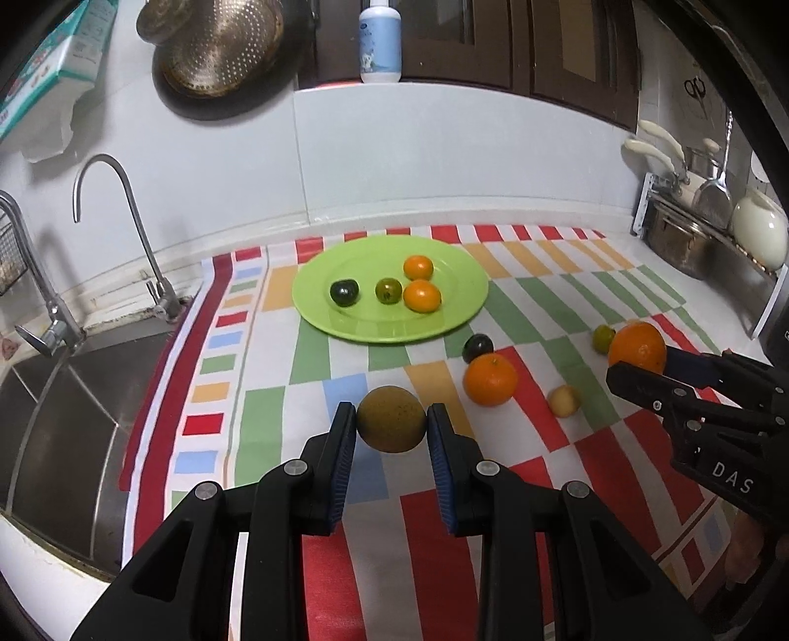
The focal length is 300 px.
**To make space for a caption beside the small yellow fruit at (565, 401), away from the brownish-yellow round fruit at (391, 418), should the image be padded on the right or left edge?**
Right.

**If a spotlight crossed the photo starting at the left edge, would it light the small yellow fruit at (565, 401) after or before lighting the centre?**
After.

